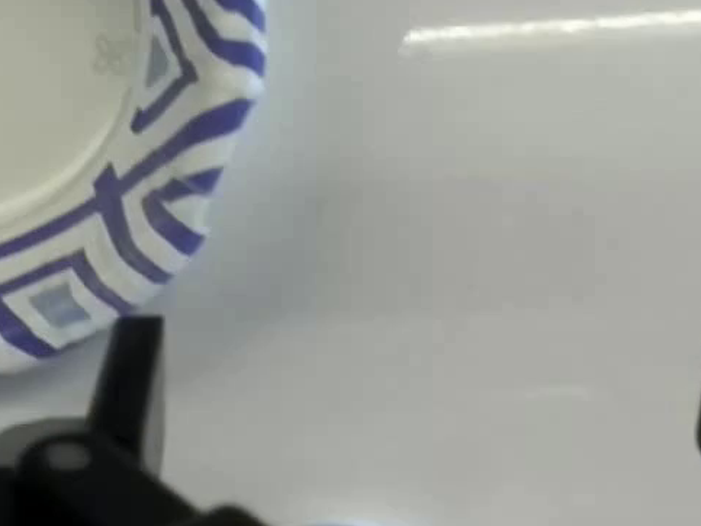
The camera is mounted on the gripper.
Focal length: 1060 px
Operator: Point (581, 452) — depth?
A. 26.8 cm B. 13.3 cm C. 18.9 cm D. 38.1 cm
Robot: A.
Operator: Point (663, 50) — depth?
A. 43.7 cm B. 24.2 cm
Robot: B.
Operator: Point (346, 285) — depth?
A. 25.2 cm B. 17.2 cm C. 36.9 cm D. 54.1 cm
Robot: A.
Operator: Point (437, 321) — depth?
A. 25.6 cm B. 55.7 cm C. 121.2 cm
Robot: A.
Operator: Point (411, 233) — depth?
A. 24.9 cm B. 13.8 cm C. 7.6 cm
Robot: A.
Operator: Point (179, 118) — depth?
A. 59.8 cm B. 21.1 cm C. 12.6 cm D. 35.5 cm
Robot: B.
Operator: Estimate the camera's range to point (379, 224).
A. 50.2 cm B. 17.5 cm C. 24.8 cm D. 35.3 cm
Robot: C.
Operator: How far is point (663, 50) located from point (437, 321)?
A. 7.8 cm B. 13.4 cm C. 4.6 cm
Robot: A.
